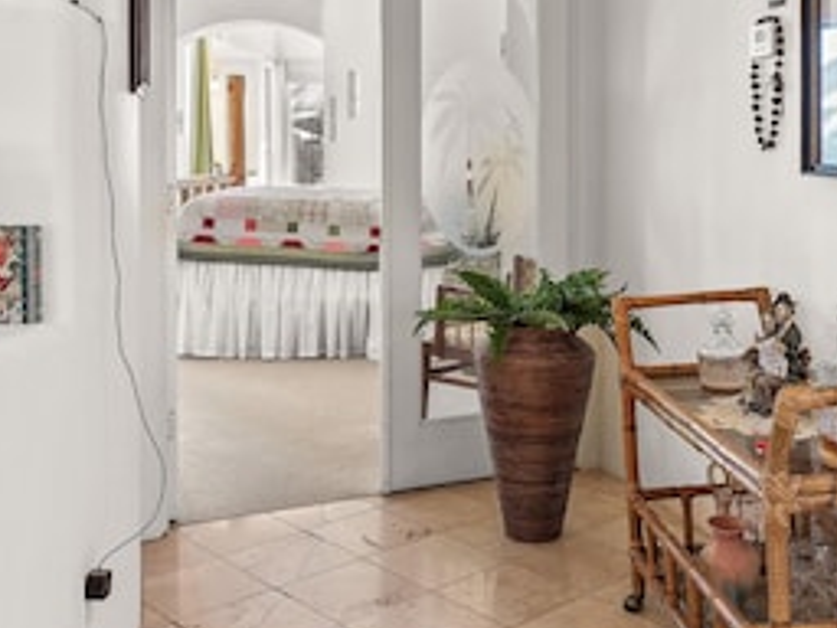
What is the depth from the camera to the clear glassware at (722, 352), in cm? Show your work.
Edge pixels: (722, 309), (721, 394)
Actual span parallel to the image plane ≈ 21.3 cm
Span in the image = √((722 - 721)² + (394 - 309)²) = 85 px
Focal length ≈ 1050 px
Distance = focal length × actual span / span in the image = 1050 × 21.3 / 85 = 263.1 cm
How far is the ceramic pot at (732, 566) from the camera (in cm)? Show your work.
Edge pixels: (707, 517), (756, 594)
Actual span parallel to the image plane ≈ 20.2 cm
Span in the image = √((756 - 707)² + (594 - 517)²) = 91 px
Distance = focal length × actual span / span in the image = 1050 × 20.2 / 91 = 233.1 cm
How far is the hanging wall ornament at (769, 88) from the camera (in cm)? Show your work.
Edge pixels: (769, 7), (769, 152)
Actual span parallel to the image plane ≈ 41.0 cm
Span in the image = 152 - 7 = 145 px
Distance = focal length × actual span / span in the image = 1050 × 41.0 / 145 = 296.9 cm
